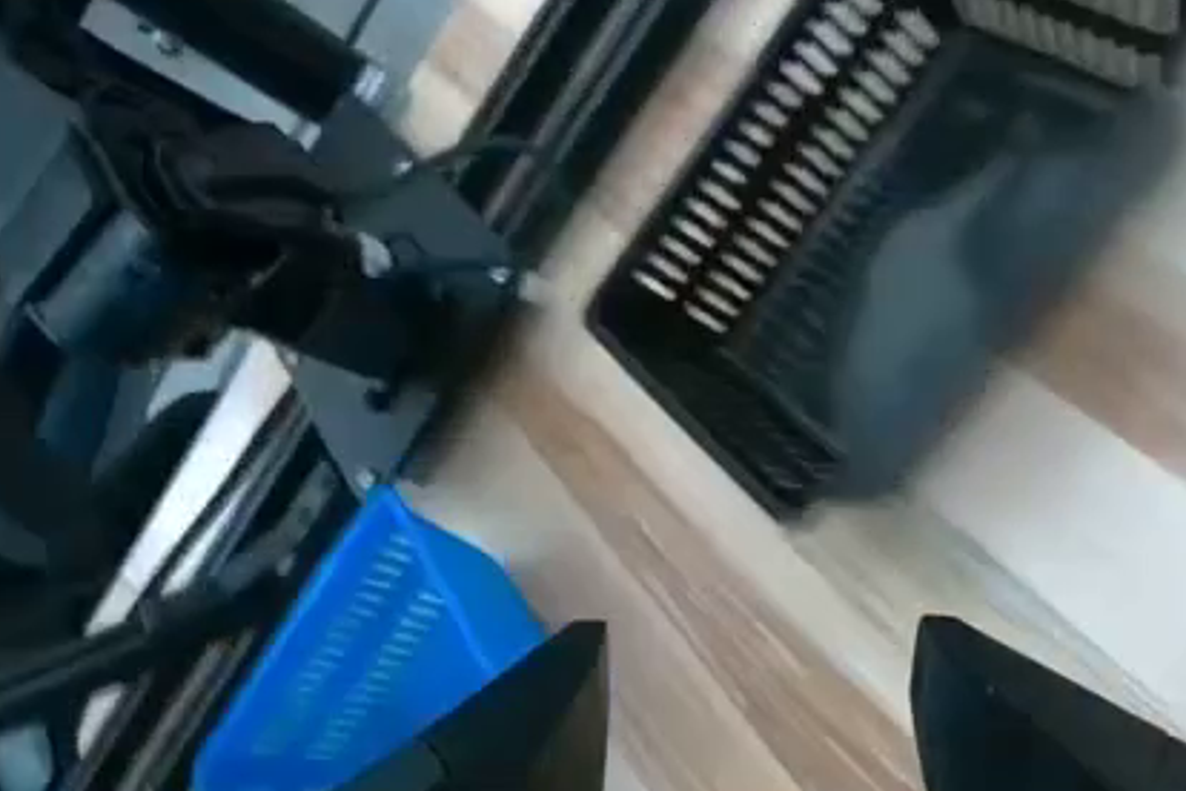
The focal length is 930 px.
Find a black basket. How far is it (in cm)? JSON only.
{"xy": [800, 319], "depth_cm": 30.2}
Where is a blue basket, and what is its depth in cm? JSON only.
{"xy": [408, 629], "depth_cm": 37.5}
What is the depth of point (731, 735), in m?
0.296
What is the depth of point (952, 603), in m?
0.260
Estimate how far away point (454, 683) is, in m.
0.375
